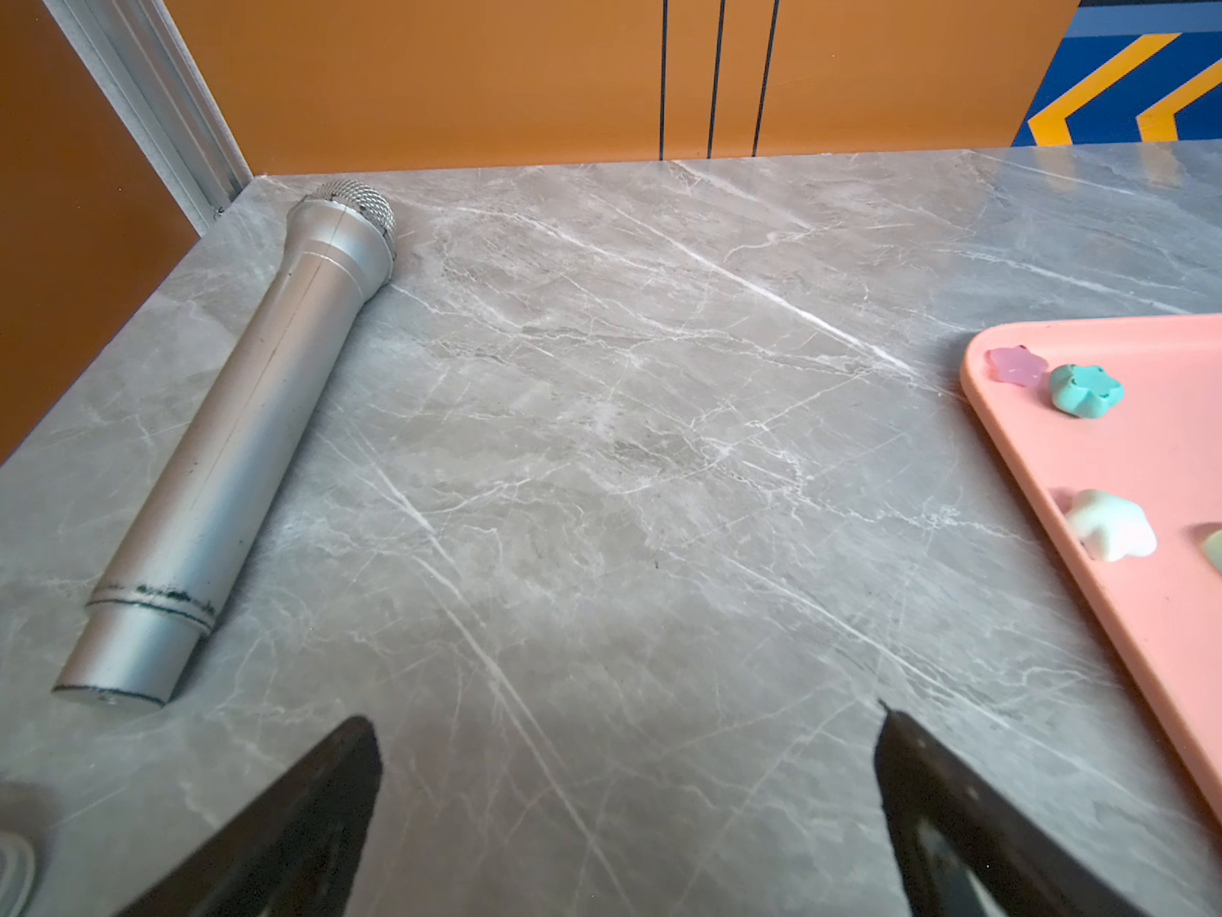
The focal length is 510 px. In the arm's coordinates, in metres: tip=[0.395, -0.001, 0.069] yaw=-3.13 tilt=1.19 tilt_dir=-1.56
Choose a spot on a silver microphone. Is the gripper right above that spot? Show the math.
Silver microphone: at (245, 445)
Spot straight below the gripper: (631, 800)
Gap right in the picture: about -0.134 m
Gap up in the picture: about 0.096 m
Picture right, in the arm's axes = (cos(yaw), sin(yaw)) = (cos(-3.13), sin(-3.13)) = (-1.000, -0.012)
Picture up, in the arm's axes = (-sin(yaw), cos(yaw)) = (0.012, -1.000)
Move = gap right * picture right + gap up * picture up = -0.134 * (-1.000, -0.012) + 0.096 * (0.012, -1.000) = (0.135, -0.094) m
Target = tip + move = (0.395, -0.001) + (0.135, -0.094) = (0.530, -0.095) m
Distance to move = sqrt(0.135^2 + (-0.094)^2) = 0.165 m
Lined up (within 0.02 m)? 0.165 >= 0.02, so no
